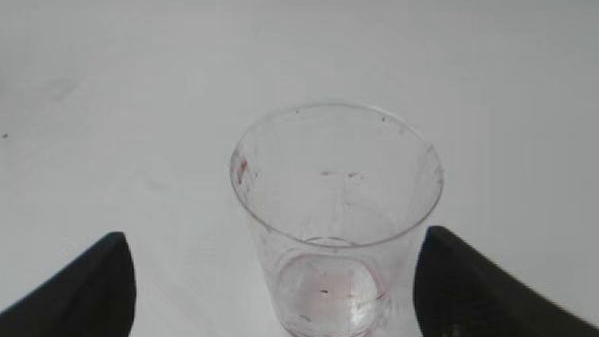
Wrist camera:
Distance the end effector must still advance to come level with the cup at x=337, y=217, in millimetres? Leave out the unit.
122

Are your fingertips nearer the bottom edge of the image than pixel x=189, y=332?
no

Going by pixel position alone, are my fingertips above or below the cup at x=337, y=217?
below

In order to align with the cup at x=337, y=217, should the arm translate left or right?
right

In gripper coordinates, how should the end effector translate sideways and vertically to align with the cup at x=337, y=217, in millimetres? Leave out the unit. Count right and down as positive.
[34, 56]

